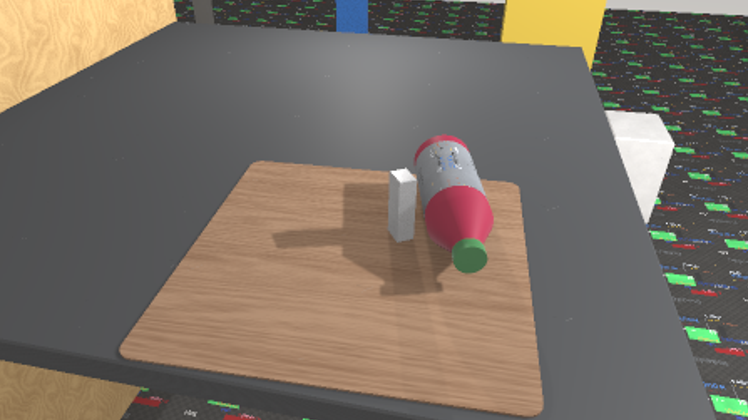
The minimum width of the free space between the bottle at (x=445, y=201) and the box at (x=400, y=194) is 0.9 cm.
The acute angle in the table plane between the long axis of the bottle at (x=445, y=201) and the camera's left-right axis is 88 degrees.
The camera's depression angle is 33 degrees.
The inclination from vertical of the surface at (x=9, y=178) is 90 degrees.
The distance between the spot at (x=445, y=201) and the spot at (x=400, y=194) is 4.4 cm.
